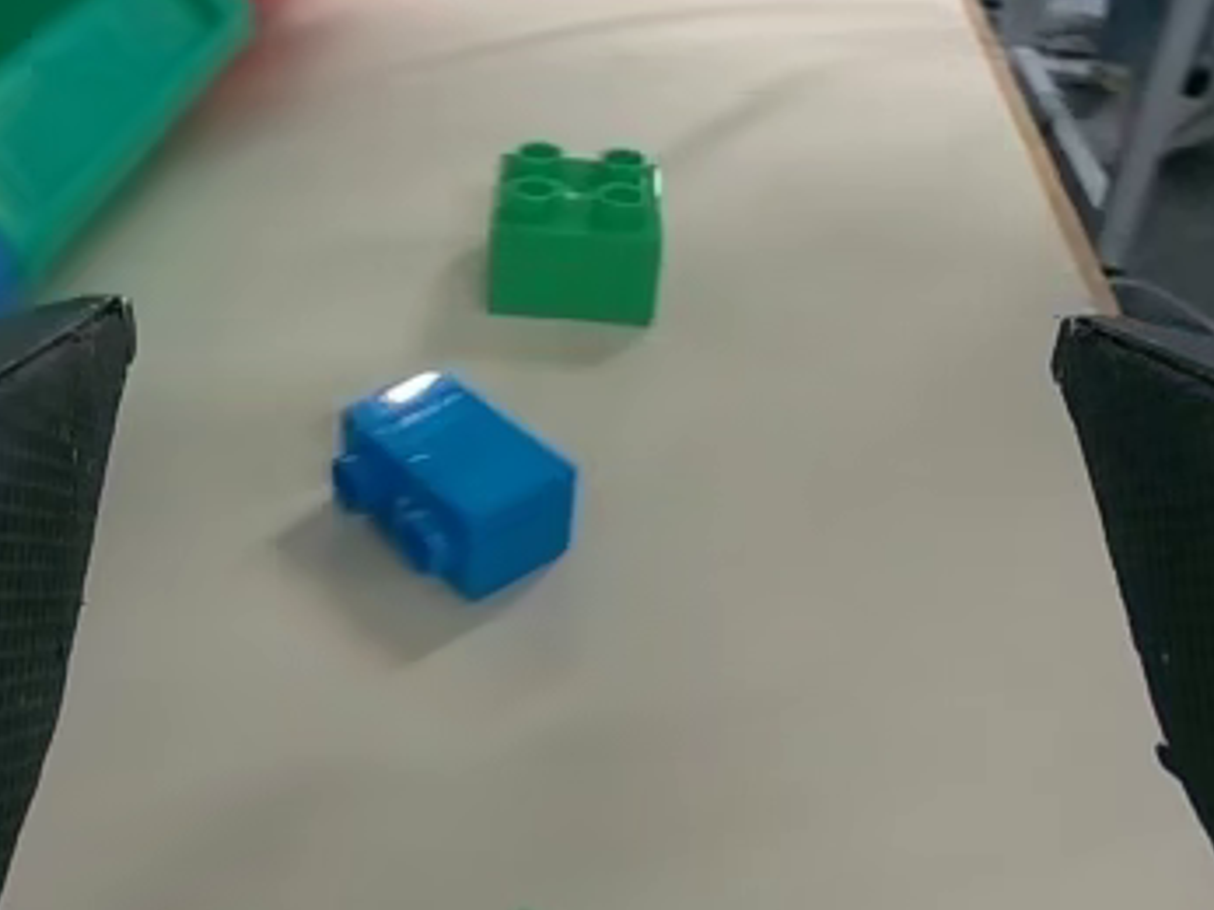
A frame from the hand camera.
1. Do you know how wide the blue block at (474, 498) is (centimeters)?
2.5 centimeters.
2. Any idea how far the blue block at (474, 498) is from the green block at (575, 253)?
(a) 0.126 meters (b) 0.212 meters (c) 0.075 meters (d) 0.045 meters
c
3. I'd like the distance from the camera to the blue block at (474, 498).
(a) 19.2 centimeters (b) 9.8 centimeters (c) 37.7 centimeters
a
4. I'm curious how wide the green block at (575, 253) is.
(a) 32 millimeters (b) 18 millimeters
a
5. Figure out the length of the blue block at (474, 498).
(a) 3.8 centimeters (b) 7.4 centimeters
a
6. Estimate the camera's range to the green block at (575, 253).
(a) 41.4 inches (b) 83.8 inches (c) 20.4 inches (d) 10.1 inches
d
